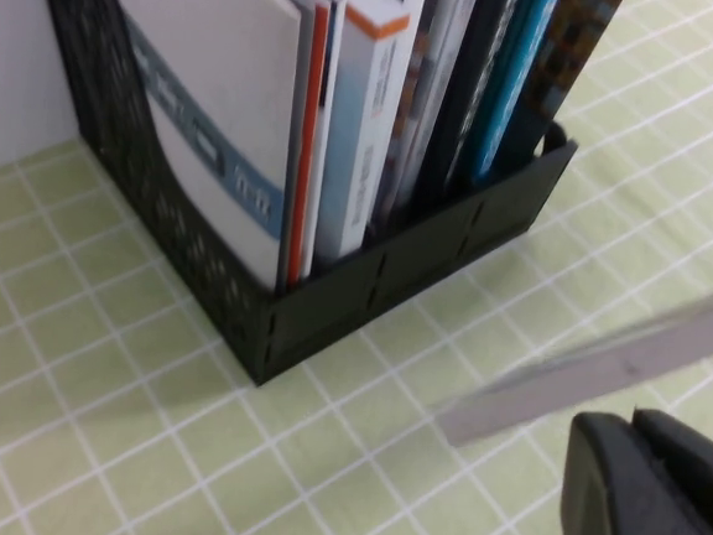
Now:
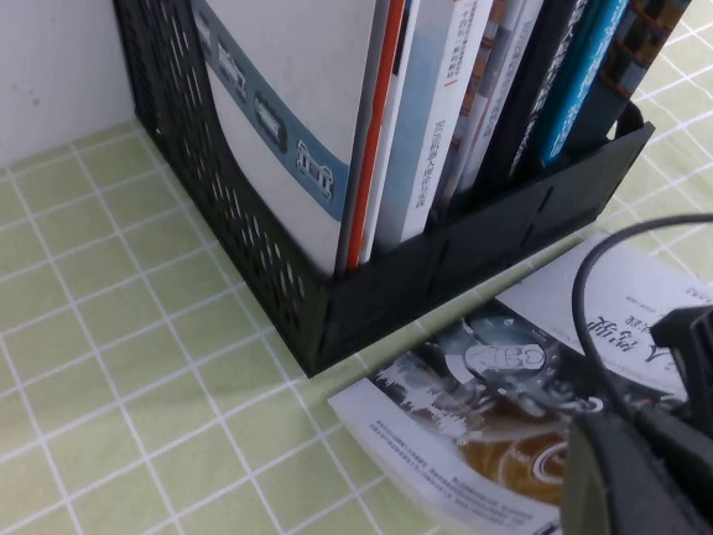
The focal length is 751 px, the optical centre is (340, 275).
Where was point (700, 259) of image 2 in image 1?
[624, 265]
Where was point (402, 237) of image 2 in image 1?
[341, 252]
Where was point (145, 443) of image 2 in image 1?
[96, 456]
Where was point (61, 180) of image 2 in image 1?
[8, 198]
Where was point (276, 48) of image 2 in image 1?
[212, 81]
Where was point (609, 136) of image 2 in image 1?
[536, 153]
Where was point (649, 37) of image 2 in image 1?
[568, 63]
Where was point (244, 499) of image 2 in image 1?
[193, 508]
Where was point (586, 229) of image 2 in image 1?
[519, 240]
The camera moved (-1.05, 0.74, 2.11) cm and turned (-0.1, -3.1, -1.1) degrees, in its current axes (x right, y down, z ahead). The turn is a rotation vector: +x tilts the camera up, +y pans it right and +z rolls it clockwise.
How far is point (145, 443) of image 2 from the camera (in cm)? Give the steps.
Same point in image 1: (96, 456)
Lens distortion: small
With the camera's turn undone = (96, 456) rotated by (0.1, 3.1, 1.1) degrees = (137, 447)
Parallax in x = 137 - 145 = -8 px, too small to triangulate
Depth ≈ 45.9 cm
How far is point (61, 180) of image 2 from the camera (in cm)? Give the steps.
Same point in image 1: (8, 198)
Lens distortion: small
With the camera's turn undone = (8, 198) rotated by (0.1, 3.1, 1.1) degrees = (57, 193)
Parallax in y = 193 - 180 = 13 px
Pixels from centre = 193 - 275 = -82 px
Depth = (focal length × move down - pixels from centre × move ahead) / parallax = (751 × 0.74 - (-82) × 2.11) / 13 = (555.74 - (-173.02)) / 13 = 728.76 / 13 = 56.1 cm
